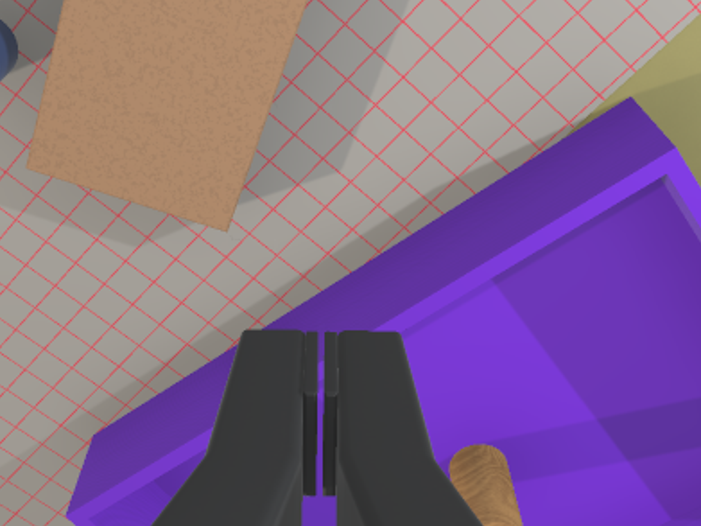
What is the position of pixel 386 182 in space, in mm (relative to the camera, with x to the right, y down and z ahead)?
(15, -33, 382)

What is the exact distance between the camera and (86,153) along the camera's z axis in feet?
1.141

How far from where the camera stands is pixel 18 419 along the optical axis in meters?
0.437

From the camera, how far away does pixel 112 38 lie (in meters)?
0.327

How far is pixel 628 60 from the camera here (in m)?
0.360

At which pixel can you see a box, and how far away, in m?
(180,11), 0.323 m

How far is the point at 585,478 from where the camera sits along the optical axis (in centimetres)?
45.6

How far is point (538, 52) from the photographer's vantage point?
358 mm

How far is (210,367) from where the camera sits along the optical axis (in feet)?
1.372

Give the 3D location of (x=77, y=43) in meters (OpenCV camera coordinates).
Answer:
(-0.097, -0.078, 0.328)

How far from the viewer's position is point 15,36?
35.0 cm

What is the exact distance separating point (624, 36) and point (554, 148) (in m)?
0.049

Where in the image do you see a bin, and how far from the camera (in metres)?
(572,395), 0.432 metres
